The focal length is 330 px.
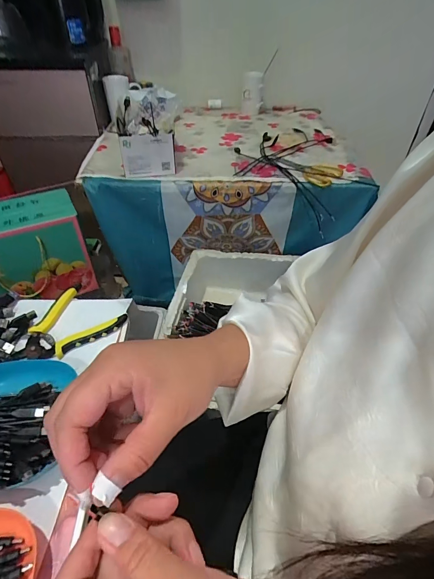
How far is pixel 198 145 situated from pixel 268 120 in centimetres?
33.0

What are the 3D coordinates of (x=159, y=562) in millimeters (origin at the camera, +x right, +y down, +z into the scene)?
(-29, 137, 164)

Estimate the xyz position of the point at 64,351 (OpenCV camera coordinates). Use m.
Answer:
(-0.204, 0.083, 0.437)

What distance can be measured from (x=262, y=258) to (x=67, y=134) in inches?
24.75

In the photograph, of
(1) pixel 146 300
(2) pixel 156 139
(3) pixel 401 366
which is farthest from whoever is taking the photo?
(1) pixel 146 300

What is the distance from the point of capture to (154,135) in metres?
0.719

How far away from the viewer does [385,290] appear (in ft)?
0.765

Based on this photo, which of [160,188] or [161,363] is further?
[160,188]

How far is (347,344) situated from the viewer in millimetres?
249

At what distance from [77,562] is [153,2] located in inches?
38.39

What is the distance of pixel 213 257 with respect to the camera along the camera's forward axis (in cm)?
89.8

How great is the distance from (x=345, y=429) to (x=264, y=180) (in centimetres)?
65.8

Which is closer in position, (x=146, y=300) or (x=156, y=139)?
(x=156, y=139)

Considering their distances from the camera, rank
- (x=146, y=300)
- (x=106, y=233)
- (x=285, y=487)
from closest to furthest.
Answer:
(x=285, y=487) → (x=106, y=233) → (x=146, y=300)

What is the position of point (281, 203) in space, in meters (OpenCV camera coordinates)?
(0.158, -0.210, 0.799)

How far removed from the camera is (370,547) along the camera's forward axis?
18.2cm

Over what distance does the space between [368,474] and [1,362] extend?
400mm

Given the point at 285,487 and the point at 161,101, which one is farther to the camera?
the point at 161,101

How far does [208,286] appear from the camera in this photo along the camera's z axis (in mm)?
989

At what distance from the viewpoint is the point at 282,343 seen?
0.294 metres

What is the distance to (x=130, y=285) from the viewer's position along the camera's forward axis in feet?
3.092

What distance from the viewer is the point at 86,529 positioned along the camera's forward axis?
0.179m

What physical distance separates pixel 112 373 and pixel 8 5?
106.5cm
